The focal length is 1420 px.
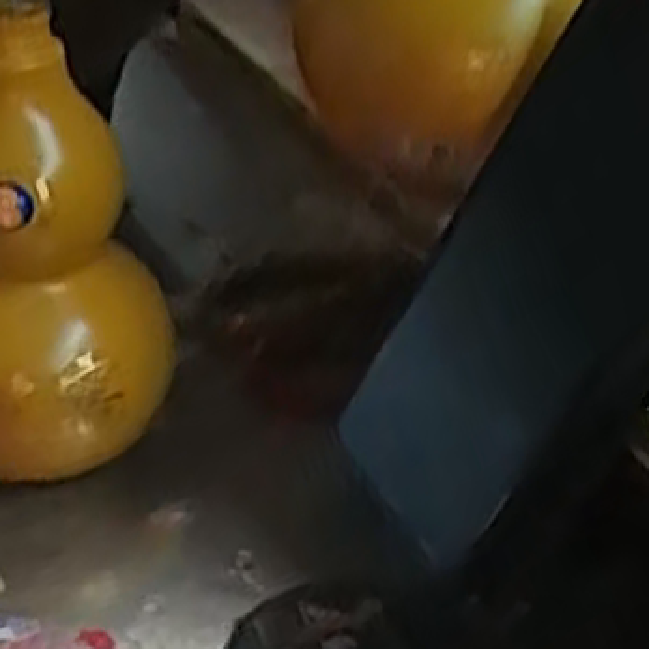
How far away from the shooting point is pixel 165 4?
603 mm

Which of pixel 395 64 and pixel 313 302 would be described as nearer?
pixel 395 64

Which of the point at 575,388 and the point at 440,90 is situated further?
the point at 440,90

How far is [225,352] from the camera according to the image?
58.6 cm

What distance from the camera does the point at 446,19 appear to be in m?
0.41

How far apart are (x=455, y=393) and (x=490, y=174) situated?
6.0cm

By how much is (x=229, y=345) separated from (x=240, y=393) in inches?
0.99

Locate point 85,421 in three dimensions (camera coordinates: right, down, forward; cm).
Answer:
(-8.1, 3.3, 47.6)

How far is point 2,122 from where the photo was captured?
45.0cm

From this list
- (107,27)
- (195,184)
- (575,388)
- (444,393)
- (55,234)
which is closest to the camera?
(575,388)

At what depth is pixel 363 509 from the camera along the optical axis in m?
0.41

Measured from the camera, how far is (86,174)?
1.499ft

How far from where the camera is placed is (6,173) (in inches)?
17.87

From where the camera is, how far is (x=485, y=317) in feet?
1.27

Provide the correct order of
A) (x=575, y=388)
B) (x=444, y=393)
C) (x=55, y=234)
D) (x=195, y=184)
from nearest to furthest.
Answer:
(x=575, y=388) < (x=444, y=393) < (x=55, y=234) < (x=195, y=184)

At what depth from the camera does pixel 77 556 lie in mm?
472

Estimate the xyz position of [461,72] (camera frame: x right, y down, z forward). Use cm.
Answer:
(3.8, -7.1, 41.1)

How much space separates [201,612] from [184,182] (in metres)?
0.32

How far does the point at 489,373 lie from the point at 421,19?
0.10m

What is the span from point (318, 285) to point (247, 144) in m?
0.13

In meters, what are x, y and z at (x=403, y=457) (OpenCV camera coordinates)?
(0.022, 0.038, 0.402)

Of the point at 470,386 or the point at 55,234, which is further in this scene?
the point at 55,234
